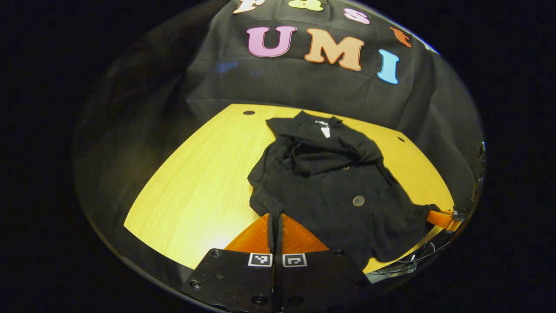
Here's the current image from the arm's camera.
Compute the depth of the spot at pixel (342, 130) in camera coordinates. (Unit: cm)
It's about 44.2 cm away.
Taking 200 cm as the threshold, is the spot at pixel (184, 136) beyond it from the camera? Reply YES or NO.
NO
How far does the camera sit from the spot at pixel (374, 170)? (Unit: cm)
It's roughly 30.4 cm from the lens.
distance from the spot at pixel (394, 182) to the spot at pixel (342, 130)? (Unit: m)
Roughly 0.271 m in a straight line.
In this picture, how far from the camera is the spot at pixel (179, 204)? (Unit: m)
Somewhere near 0.198 m.
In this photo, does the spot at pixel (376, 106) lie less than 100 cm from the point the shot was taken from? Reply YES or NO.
YES
